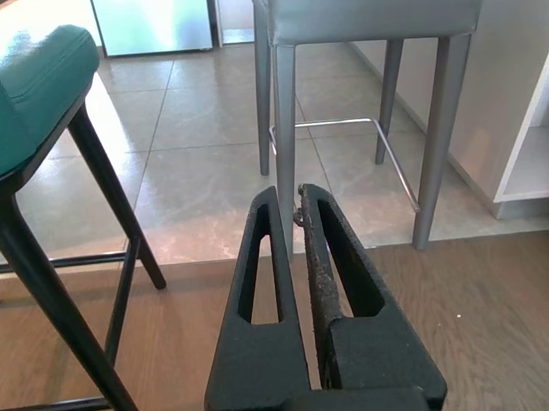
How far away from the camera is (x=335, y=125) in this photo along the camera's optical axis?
1.673 meters

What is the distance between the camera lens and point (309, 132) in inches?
64.13

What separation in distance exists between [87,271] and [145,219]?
0.237 m

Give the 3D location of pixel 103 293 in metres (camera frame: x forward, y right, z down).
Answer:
(0.994, -0.422, 0.217)

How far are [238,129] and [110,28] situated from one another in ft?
3.939

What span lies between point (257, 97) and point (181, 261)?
538mm

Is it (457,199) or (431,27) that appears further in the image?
(457,199)

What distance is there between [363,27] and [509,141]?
49.1cm

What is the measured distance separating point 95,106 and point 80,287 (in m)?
1.176

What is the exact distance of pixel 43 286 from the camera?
1.644 ft

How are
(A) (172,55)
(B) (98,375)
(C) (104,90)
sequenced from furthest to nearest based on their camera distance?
(A) (172,55) → (C) (104,90) → (B) (98,375)

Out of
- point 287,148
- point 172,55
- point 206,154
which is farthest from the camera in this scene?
point 172,55

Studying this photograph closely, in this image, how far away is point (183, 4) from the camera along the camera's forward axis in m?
2.244

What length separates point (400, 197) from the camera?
1280 mm

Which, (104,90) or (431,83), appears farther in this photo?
(104,90)

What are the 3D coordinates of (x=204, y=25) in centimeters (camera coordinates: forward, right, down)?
(232.0, -39.8, -102.0)

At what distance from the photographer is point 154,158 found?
150.9 cm

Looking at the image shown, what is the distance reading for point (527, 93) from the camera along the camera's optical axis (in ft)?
2.987

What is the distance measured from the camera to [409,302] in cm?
95.3

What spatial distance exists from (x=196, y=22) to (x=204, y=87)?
521 mm

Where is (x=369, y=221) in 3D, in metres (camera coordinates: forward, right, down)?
(1.187, 0.270, 0.047)

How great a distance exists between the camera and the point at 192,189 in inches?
52.84

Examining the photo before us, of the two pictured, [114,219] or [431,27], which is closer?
[431,27]
